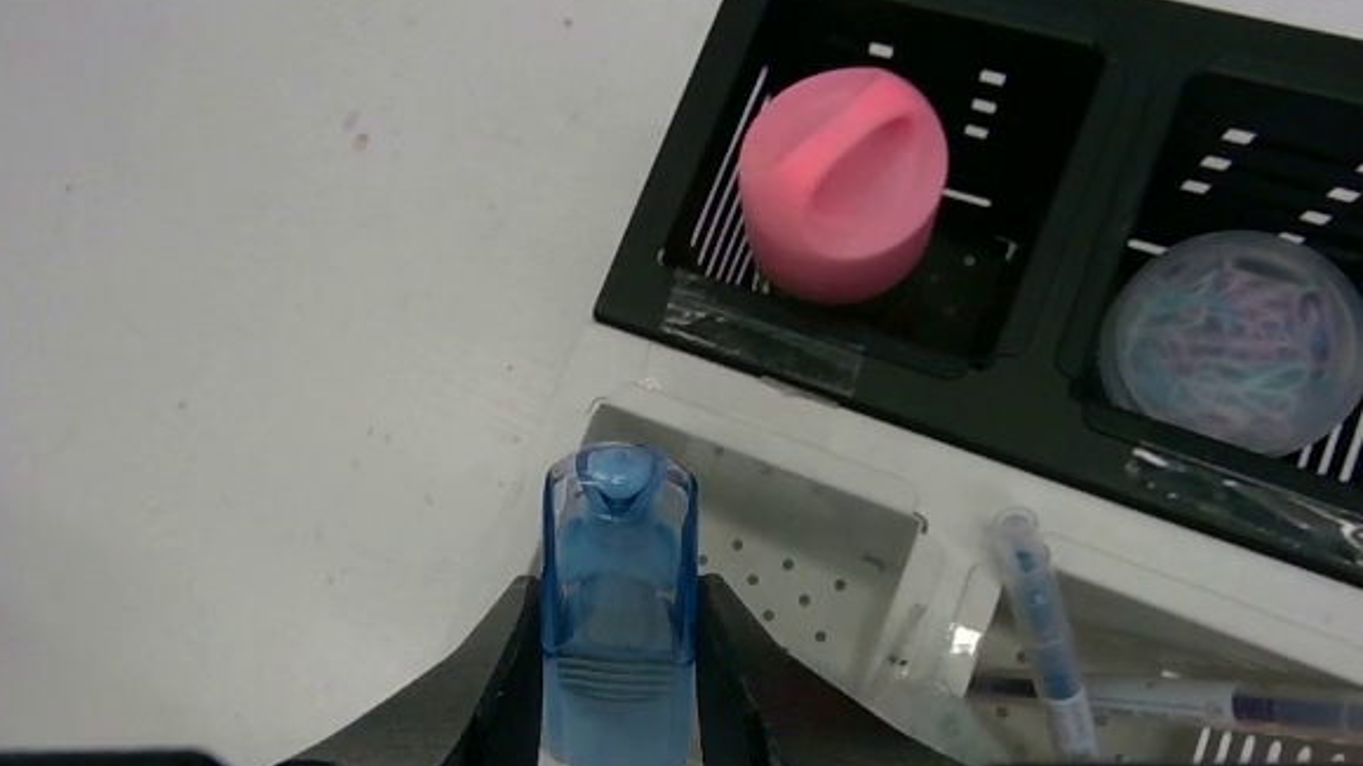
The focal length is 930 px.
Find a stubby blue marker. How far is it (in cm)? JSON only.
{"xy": [616, 609], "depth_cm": 14.4}
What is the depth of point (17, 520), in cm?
38.7
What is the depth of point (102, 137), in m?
0.412
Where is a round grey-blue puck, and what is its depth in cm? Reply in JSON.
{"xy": [1237, 332], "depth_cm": 23.6}
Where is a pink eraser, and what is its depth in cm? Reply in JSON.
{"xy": [840, 182], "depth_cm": 17.8}
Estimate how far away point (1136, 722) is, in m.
0.202
